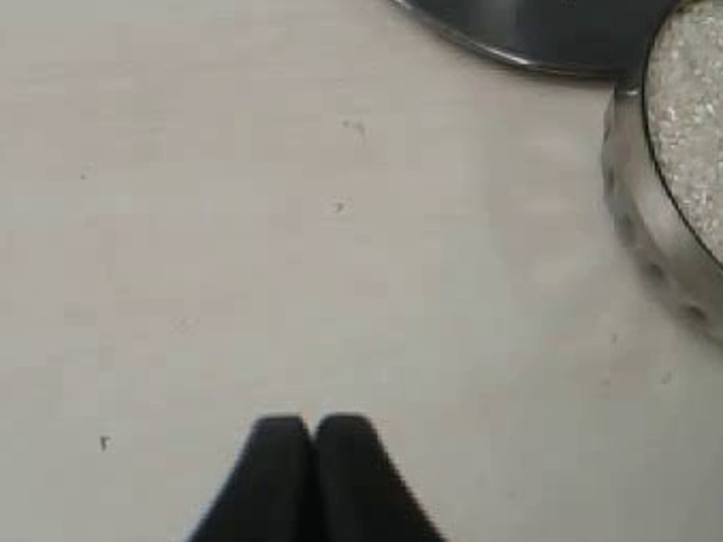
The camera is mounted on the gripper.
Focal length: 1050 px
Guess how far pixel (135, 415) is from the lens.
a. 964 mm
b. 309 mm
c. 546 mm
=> b
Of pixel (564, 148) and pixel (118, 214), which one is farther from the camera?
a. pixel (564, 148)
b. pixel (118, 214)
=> a
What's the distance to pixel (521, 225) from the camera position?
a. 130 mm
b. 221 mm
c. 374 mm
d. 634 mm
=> c
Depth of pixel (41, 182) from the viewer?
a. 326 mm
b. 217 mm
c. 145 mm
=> a
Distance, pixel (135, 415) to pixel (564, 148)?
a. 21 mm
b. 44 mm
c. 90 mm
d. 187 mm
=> d
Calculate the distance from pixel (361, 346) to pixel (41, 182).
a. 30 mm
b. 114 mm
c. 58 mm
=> b
